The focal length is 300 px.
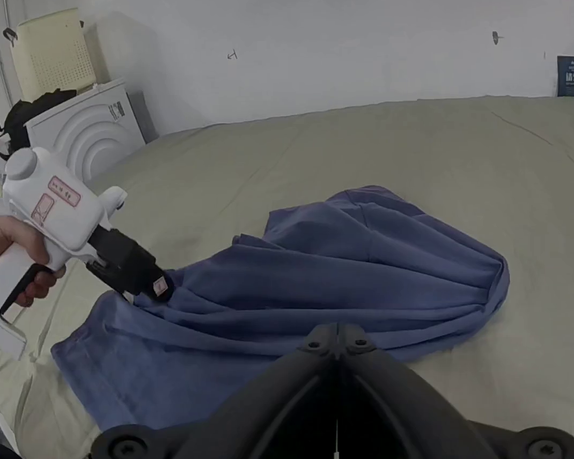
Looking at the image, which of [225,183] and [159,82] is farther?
[159,82]

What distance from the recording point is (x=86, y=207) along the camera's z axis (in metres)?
0.28

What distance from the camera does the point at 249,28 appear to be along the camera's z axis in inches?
39.27

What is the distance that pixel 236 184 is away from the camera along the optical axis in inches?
23.95

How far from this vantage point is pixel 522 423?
0.472 ft

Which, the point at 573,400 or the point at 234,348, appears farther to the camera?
the point at 234,348

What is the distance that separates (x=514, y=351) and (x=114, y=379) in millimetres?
381

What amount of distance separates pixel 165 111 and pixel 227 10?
631mm

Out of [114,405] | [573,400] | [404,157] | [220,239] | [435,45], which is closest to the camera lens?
[573,400]

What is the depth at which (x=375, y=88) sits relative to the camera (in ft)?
3.10

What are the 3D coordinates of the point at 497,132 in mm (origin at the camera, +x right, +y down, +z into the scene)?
(421, -192, 493)

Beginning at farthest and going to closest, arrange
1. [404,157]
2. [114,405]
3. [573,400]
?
[404,157] → [114,405] → [573,400]

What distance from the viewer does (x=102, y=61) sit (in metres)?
1.41

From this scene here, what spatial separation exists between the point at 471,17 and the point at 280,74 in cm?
71.8

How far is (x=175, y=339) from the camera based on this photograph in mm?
288

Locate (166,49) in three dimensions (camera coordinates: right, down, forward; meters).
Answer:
(-0.600, -0.813, 1.201)

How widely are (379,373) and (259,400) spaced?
0.110 ft

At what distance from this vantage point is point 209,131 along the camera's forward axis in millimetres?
1150

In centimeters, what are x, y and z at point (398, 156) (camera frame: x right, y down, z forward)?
(20.0, -13.1, 51.5)

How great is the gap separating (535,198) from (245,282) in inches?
14.84

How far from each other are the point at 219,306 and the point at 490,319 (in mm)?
257

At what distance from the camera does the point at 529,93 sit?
710 millimetres

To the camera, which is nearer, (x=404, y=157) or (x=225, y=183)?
(x=404, y=157)
